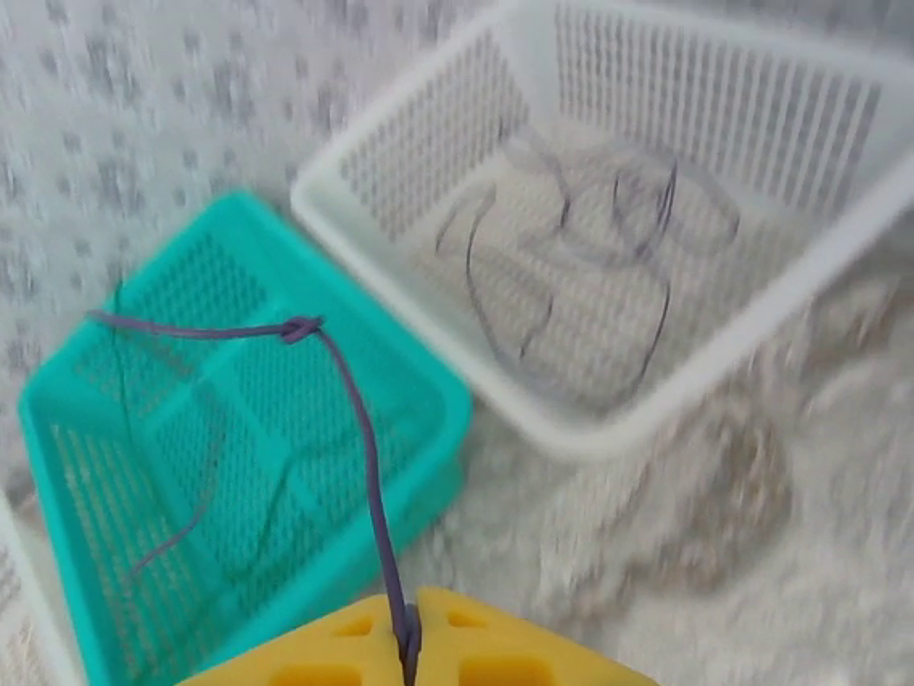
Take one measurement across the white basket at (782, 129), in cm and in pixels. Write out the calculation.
Actual span ≈ 26.2 cm
Opposite edges: (433, 346), (778, 33)
Apparent span = sqrt((778 - 433)^2 + (346 - 33)^2) = 466 px
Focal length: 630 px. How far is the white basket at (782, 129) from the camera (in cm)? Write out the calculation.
Distance = focal length * actual span / apparent span = 630 * 26.2 / 466 = 35.4 cm
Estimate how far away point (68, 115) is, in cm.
45.1
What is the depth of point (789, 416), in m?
0.350
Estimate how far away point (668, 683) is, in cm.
31.4
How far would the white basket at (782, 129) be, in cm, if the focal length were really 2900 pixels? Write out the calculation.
Distance = focal length * actual span / apparent span = 2900 * 26.2 / 466 = 163.0 cm
